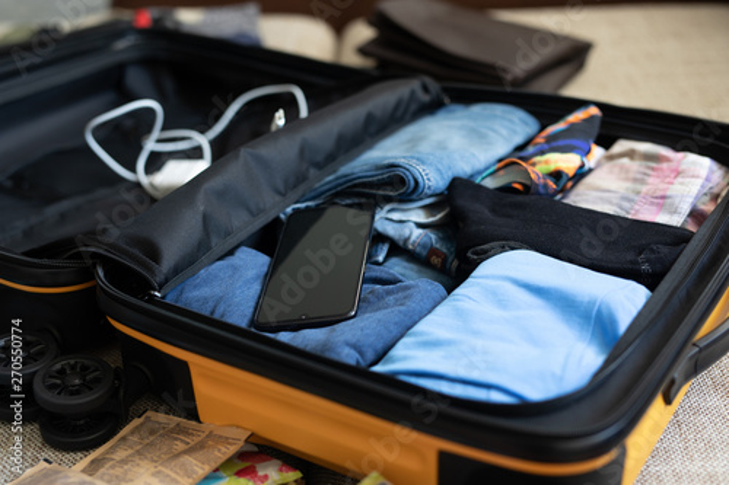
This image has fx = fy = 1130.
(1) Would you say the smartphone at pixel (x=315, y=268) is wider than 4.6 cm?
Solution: yes
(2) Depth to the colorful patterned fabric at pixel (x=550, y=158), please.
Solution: 102.3 cm
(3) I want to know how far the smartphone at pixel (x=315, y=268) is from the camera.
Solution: 92.6 cm
